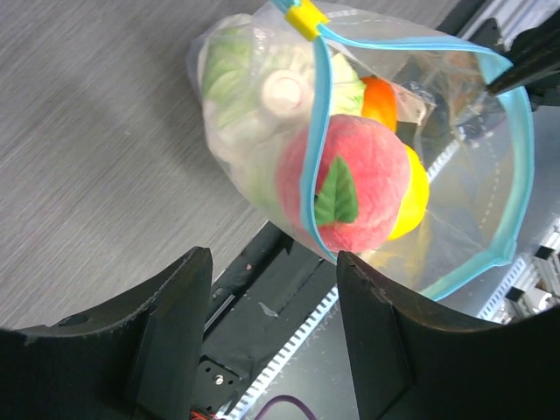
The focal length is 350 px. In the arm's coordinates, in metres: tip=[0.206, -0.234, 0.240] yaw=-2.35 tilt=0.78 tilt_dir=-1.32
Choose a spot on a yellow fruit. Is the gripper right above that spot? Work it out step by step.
Yellow fruit: pixel (415, 201)
Going straight down, the gripper lands at: (173, 184)
Offset right in the picture ≈ 0.124 m
Offset up in the picture ≈ 0.006 m, after correcting for the viewing angle (in raw pixels, the point is below the landing spot)
Picture right, in the arm's axes = (cos(yaw), sin(yaw)) = (cos(-2.35), sin(-2.35)) = (-0.703, -0.711)
Picture up, in the arm's axes = (-sin(yaw), cos(yaw)) = (0.711, -0.703)
Move = offset right · picture right + offset up · picture up = 0.124 · (-0.703, -0.711) + 0.006 · (0.711, -0.703) = (-0.083, -0.092) m
Target = tip + move = (0.206, -0.234) + (-0.083, -0.092) = (0.123, -0.326) m
Length of the move = √((-0.083)² + (-0.092)²) = 0.124 m
Lined up (within 0.02 m)? 0.124 ≥ 0.02, so no
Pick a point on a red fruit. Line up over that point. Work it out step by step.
Red fruit: pixel (374, 153)
Going straight down, the gripper lands at: (173, 184)
Offset right in the picture ≈ 0.055 m
Offset up in the picture ≈ 0.041 m
Picture right, in the arm's axes = (cos(yaw), sin(yaw)) = (cos(-2.35), sin(-2.35)) = (-0.703, -0.711)
Picture up, in the arm's axes = (-sin(yaw), cos(yaw)) = (0.711, -0.703)
Move = offset right · picture right + offset up · picture up = 0.055 · (-0.703, -0.711) + 0.041 · (0.711, -0.703) = (-0.010, -0.068) m
Target = tip + move = (0.206, -0.234) + (-0.010, -0.068) = (0.196, -0.302) m
Length of the move = √((-0.010)² + (-0.068)²) = 0.069 m
Lined up to begin with (within 0.02 m)? 0.069 ≥ 0.02, so no
